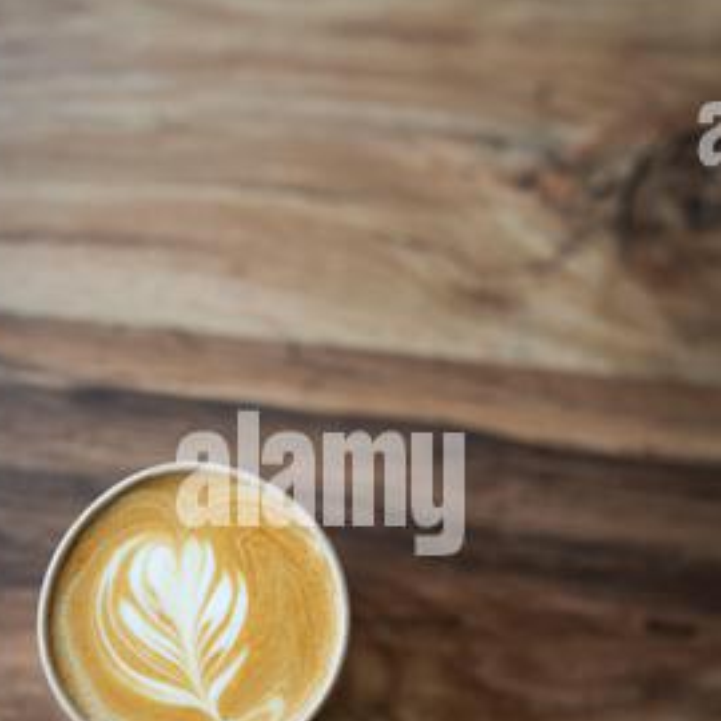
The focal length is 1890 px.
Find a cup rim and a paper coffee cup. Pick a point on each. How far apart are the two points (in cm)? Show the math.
Cup rim: pixel (54, 575), depth ≈ 55.0 cm
Paper coffee cup: pixel (193, 620), depth ≈ 54.7 cm
Offset in the image plane ≈ 4.3 cm
Depth offset = 55.0 − 54.7 = 0.3 cm
Total distance = √(offset in the image plane² + depth offset²) = √(4.3² + 0.3²) = 4.3 cm
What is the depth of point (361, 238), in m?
0.606
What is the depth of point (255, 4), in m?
0.614
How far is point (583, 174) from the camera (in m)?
0.611
